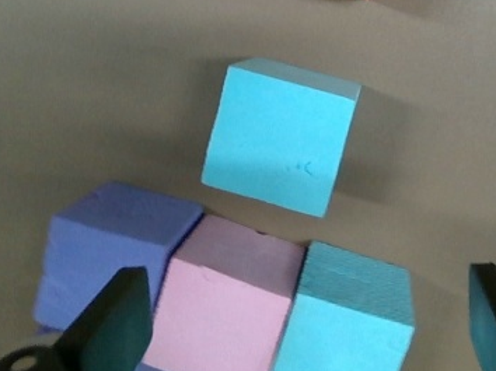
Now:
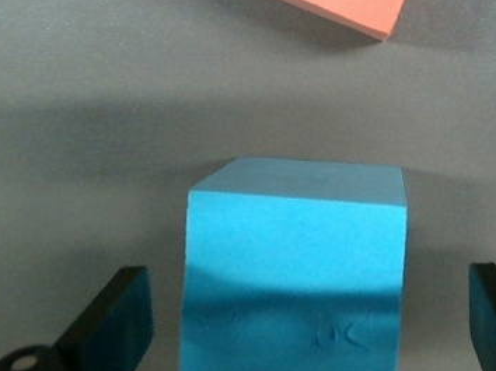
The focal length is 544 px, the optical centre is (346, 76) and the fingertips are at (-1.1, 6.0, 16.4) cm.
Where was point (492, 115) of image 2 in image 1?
[428, 63]
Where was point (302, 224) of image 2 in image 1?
[293, 99]
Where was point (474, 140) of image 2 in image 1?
[413, 77]
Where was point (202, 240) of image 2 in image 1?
[231, 96]
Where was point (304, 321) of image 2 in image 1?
[282, 155]
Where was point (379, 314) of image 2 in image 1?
[326, 159]
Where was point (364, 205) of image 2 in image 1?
[331, 94]
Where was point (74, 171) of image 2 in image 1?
[141, 45]
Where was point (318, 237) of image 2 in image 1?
[300, 108]
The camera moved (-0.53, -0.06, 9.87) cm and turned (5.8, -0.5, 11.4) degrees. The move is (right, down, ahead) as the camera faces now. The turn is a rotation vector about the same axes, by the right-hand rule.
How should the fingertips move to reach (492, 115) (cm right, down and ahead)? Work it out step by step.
In image 1: (428, 63)
Lens distortion: small
Without the rotation = (428, 63) rotated by (-5.8, 0.5, -11.4) degrees = (434, 101)
Shift in x = 434 − 492 = -58 px
Pixels from centre = 434 − 346 = 88 px
Depth = (focal length × move right − pixels from centre × move ahead) ÷ shift = (544 × (-0.53) − 88 × 9.87) ÷ (-58) = (-288.32 − 868.56) ÷ (-58) = -1156.88 ÷ (-58) = 19.9 cm
Right of the camera = (x − centre x) × depth ÷ focal length = (492 − 346) × 19.9 ÷ 544 = 5.3 cm
Down from the camera = (y − centre y) × depth ÷ focal length = (115 − 76) × 19.9 ÷ 544 = 1.4 cm
Offset = (right, down, depth) − fingertips = (5.3, 1.4, 19.9) − (-1.1, 6.0, 16.4) = (6.4, -4.6, 3.5) cm
Between the fingers? no
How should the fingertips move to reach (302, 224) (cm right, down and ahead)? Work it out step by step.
In image 1: (293, 99)
Lens distortion: small
Without the rotation = (293, 99) rotated by (-5.8, 0.5, -11.4) degrees = (308, 164)
Shift in y = 164 − 224 = -60 px
Pixels from centre = 164 − 76 = 88 px
Depth = (focal length × move down − pixels from centre × move ahead) ÷ shift = (544 × (-0.06) − 88 × 9.87) ÷ (-60) = (-32.64 − 868.56) ÷ (-60) = -901.2 ÷ (-60) = 15.0 cm
Right of the camera = (x − centre x) × depth ÷ focal length = (302 − 346) × 15.0 ÷ 544 = -1.2 cm
Down from the camera = (y − centre y) × depth ÷ focal length = (224 − 76) × 15.0 ÷ 544 = 4.1 cm
Offset = (right, down, depth) − fingertips = (-1.2, 4.1, 15.0) − (-1.1, 6.0, 16.4) = (-0.1, -1.9, -1.4) cm
Between the fingers? no
